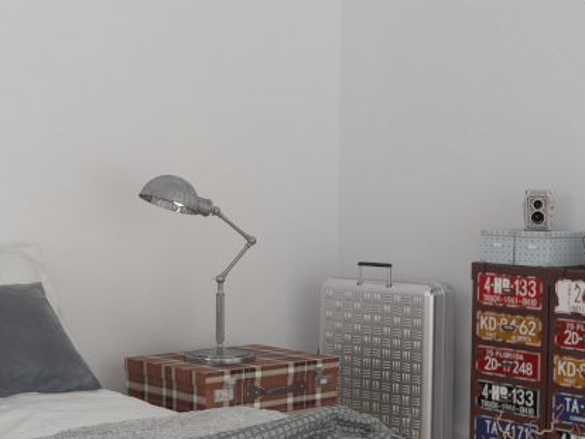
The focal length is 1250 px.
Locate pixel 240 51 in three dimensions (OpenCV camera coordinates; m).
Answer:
(-0.22, -0.72, 5.42)

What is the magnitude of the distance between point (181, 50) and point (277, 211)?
0.84 metres

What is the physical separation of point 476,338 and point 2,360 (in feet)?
5.98

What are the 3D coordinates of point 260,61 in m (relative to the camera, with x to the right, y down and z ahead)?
(-0.13, -0.68, 5.49)

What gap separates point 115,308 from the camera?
16.5 feet

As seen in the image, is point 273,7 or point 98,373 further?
point 273,7

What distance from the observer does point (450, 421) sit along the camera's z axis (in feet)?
17.0

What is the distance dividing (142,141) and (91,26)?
1.62 feet

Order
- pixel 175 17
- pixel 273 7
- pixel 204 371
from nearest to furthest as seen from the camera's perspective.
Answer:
pixel 204 371 < pixel 175 17 < pixel 273 7

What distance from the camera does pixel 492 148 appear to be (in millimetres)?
5114

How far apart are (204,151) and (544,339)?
1.66 meters

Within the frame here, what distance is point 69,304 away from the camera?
491 cm

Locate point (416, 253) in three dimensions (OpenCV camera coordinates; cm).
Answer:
(54, 15, 544)

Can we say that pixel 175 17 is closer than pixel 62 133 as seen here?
No

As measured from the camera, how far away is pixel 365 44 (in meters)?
5.67

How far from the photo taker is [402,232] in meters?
5.51

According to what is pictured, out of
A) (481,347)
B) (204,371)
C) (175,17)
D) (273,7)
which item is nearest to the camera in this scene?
(204,371)

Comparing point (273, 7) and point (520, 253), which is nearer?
point (520, 253)

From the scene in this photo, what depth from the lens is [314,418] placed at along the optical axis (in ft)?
10.5

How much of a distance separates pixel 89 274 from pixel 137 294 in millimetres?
239

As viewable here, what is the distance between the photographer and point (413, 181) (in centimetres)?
546

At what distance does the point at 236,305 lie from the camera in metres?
5.45

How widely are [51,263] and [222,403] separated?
892 mm
